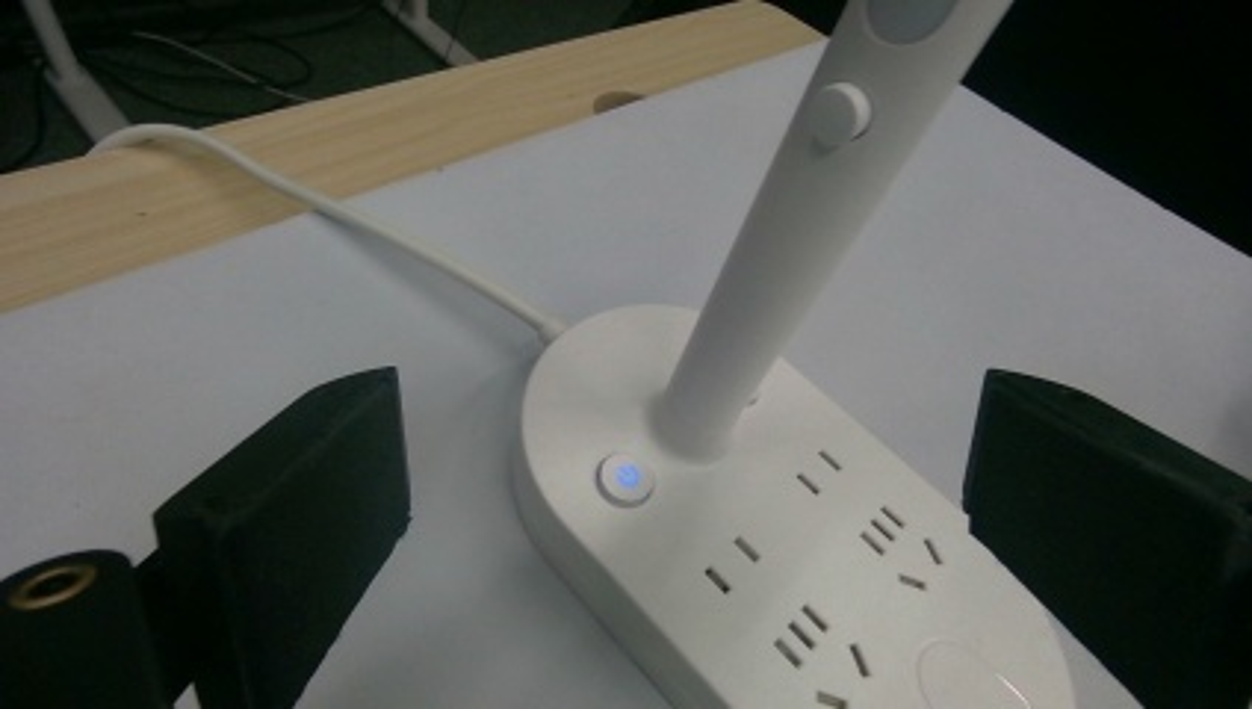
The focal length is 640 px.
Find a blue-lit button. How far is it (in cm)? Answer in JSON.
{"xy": [624, 477], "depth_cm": 17.8}
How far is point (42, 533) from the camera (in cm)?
16.8
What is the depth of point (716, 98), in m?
0.381
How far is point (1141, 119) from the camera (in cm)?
50.1
